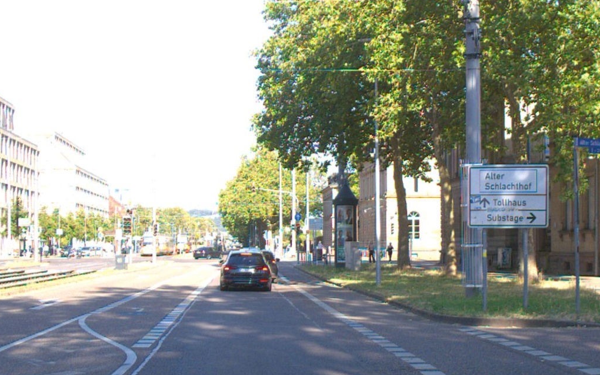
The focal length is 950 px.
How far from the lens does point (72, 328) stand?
16.8 meters

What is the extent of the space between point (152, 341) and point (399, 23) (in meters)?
17.2

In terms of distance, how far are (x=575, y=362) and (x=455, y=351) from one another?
2.02 m

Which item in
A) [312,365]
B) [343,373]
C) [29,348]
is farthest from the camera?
[29,348]

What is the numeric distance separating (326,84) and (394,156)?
1117cm

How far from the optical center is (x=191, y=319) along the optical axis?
1966cm

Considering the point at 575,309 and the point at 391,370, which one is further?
the point at 575,309

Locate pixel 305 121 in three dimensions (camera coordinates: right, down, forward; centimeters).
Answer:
(27, -328, 4971)

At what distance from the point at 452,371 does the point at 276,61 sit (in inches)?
1512

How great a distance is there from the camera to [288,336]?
15.6 metres

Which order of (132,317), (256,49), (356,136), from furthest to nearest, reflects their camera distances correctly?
1. (256,49)
2. (356,136)
3. (132,317)

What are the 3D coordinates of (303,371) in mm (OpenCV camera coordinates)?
(44, 2006, 10793)

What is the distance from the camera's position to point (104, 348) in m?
13.3

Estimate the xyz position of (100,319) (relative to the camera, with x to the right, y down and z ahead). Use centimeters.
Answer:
(-409, 258, 1936)

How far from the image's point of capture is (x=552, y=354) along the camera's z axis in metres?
12.3

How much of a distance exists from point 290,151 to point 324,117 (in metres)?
6.44

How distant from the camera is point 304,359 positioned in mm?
11866

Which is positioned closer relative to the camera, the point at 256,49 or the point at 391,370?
the point at 391,370

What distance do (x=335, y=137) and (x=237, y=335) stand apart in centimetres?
3326

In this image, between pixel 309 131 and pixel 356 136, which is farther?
pixel 309 131

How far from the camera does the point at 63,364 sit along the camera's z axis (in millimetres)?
11335

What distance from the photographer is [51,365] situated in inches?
442

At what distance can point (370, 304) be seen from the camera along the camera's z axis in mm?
26262
